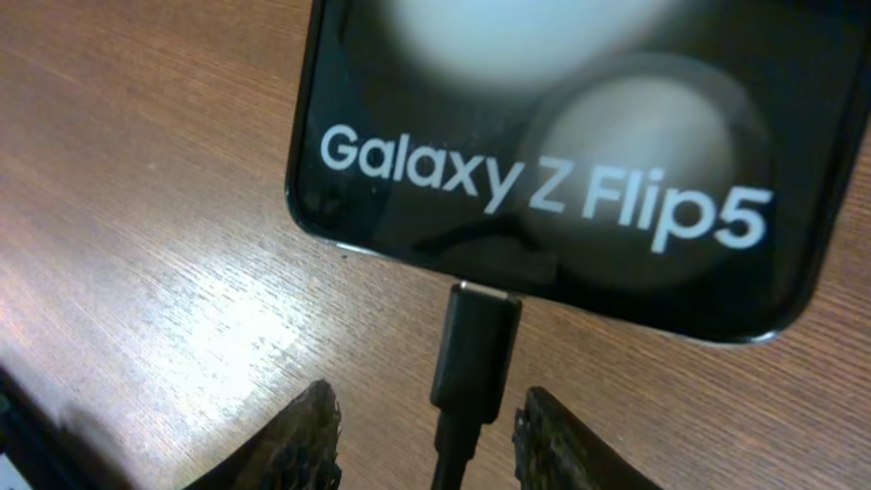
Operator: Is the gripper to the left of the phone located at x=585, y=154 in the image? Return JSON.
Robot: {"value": true}
